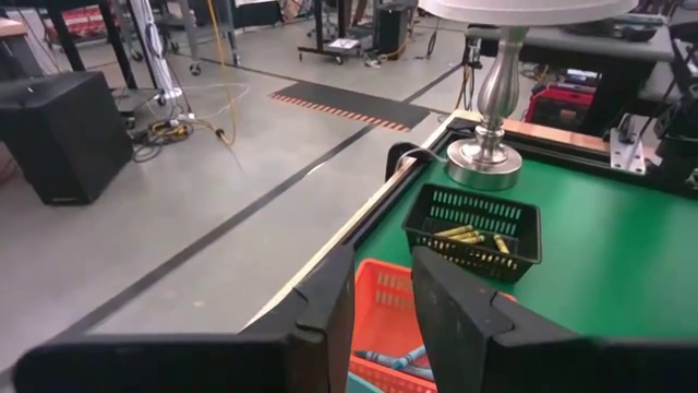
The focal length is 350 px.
- true distance the surface at (207, 292) to the surface at (237, 189): 0.78m
- viewer distance to the surface at (495, 120): 0.56m
- the surface at (129, 96) depth from viewpoint: 3.01m
